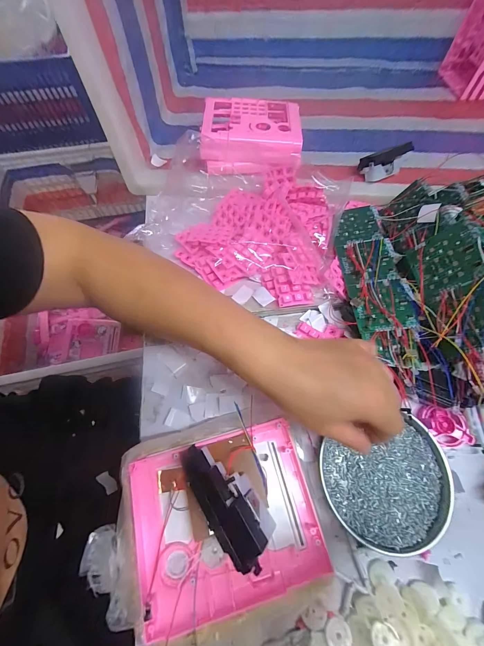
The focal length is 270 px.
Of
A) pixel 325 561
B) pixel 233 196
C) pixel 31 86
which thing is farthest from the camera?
pixel 31 86

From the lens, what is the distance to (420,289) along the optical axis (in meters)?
0.334

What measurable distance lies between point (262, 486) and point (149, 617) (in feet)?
0.426

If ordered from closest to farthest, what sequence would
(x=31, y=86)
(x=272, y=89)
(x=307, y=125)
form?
1. (x=307, y=125)
2. (x=272, y=89)
3. (x=31, y=86)

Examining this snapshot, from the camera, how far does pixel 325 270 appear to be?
36.0 cm

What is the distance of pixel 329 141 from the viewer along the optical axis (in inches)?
19.81

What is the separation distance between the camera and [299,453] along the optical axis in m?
0.280

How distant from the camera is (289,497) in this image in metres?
0.265

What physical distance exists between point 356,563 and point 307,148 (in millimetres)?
612

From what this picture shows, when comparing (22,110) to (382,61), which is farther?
(22,110)

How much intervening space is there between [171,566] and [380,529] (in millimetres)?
201

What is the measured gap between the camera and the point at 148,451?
27.0 centimetres

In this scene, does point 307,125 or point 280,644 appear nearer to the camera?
point 280,644

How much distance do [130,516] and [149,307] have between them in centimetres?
19.5

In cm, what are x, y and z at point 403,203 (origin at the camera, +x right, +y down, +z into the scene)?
(24.0, -17.7, 39.4)

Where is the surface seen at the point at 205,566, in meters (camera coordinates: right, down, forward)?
(-0.033, 0.218, 0.239)

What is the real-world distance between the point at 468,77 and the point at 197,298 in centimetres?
74.8

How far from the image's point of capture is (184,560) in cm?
24.0

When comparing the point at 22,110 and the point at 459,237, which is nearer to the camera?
the point at 459,237

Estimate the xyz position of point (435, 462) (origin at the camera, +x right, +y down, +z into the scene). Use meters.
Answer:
(0.211, 0.152, 0.290)

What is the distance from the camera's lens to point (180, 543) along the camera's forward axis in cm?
24.6

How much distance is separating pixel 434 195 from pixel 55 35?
195.8 centimetres

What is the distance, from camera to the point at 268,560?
0.780 feet
